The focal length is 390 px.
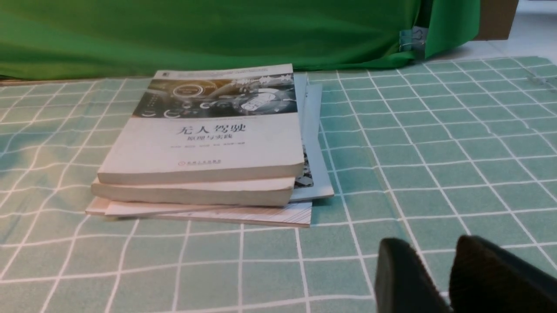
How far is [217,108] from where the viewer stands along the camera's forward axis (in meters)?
0.466

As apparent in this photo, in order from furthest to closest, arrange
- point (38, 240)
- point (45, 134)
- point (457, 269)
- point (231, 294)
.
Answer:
point (45, 134)
point (38, 240)
point (231, 294)
point (457, 269)

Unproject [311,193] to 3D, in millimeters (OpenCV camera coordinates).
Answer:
(23, 28, 366)

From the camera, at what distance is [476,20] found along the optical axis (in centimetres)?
62.7

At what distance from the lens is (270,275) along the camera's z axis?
0.303 metres

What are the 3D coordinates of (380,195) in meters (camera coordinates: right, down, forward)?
(0.088, 0.031, 0.374)

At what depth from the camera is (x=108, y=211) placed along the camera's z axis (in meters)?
0.374

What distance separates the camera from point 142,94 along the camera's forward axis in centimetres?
62.0

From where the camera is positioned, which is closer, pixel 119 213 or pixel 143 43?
pixel 119 213

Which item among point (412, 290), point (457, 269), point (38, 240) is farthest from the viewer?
point (38, 240)

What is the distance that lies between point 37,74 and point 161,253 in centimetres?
49.2

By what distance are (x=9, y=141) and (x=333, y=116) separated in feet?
1.420

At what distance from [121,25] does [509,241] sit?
593mm

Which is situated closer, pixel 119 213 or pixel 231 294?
pixel 231 294

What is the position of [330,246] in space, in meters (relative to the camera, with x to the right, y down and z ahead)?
(0.035, 0.068, 0.324)

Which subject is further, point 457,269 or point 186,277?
point 186,277

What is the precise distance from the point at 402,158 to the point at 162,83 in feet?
1.112

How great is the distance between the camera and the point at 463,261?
10.4 centimetres

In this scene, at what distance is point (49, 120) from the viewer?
0.567 metres

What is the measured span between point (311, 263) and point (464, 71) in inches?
17.14

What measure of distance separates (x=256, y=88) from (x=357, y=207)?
0.224 meters

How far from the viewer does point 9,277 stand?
323mm

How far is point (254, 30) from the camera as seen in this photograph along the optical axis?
0.615m
